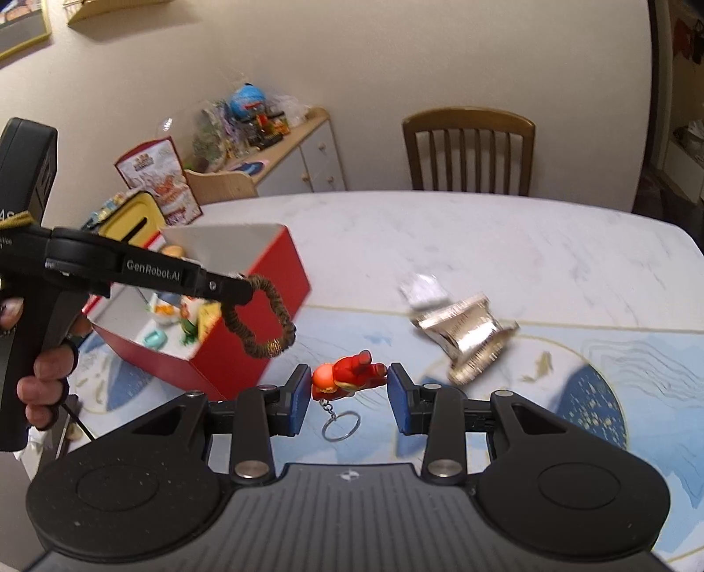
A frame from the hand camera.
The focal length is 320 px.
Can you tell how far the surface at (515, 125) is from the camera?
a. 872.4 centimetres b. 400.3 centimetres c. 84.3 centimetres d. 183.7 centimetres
c

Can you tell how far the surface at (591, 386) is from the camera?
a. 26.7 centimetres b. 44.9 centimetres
a

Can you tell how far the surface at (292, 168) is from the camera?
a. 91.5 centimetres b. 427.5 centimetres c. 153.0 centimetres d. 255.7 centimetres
a

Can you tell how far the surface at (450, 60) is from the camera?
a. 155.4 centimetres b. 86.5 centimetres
b

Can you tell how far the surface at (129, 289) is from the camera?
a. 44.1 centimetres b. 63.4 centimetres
a

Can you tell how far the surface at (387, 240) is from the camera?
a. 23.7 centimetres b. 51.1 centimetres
b

